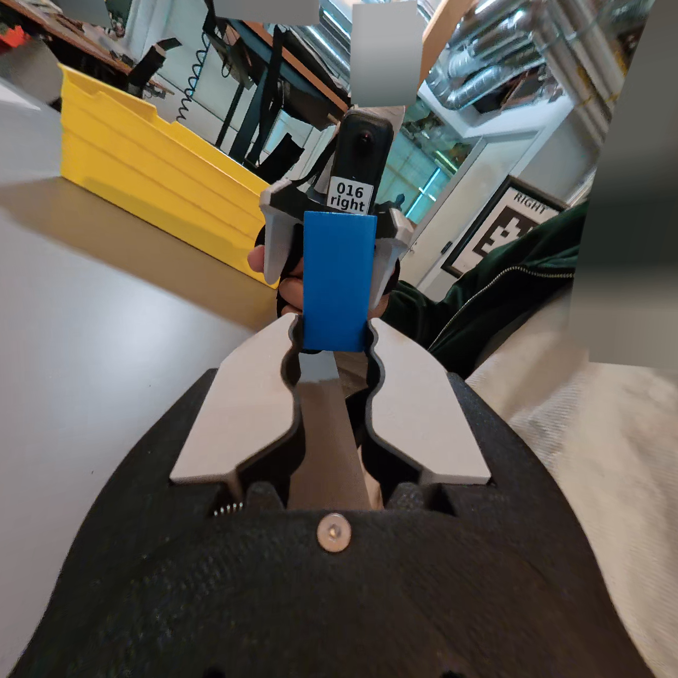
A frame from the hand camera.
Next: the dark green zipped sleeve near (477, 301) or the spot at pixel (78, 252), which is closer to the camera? The spot at pixel (78, 252)
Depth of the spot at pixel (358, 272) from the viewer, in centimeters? Around 12.3 cm
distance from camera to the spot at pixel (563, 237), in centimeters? Around 27.6 cm
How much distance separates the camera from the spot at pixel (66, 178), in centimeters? Around 31.7 cm
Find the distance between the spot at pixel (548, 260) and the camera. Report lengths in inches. Around 10.5 in
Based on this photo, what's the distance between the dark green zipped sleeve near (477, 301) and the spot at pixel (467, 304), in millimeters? Around 11 mm
